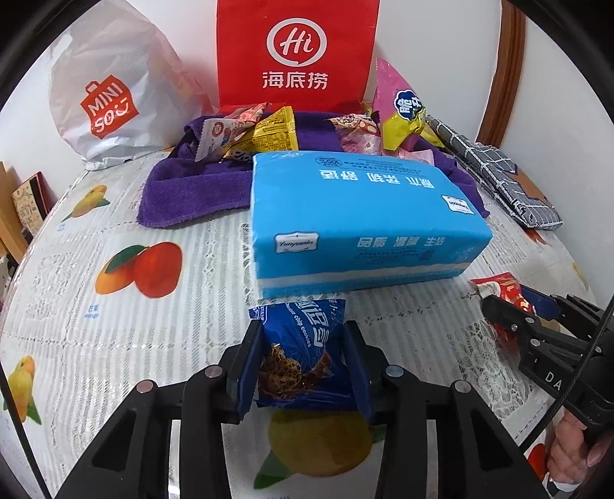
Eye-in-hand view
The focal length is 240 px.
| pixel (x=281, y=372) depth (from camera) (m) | 0.10 |
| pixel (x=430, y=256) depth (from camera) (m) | 0.13 |
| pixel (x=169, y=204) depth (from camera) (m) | 0.16 |
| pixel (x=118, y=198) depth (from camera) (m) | 0.20 |
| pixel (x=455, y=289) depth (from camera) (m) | 0.16 |
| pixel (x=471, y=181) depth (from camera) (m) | 0.21 |
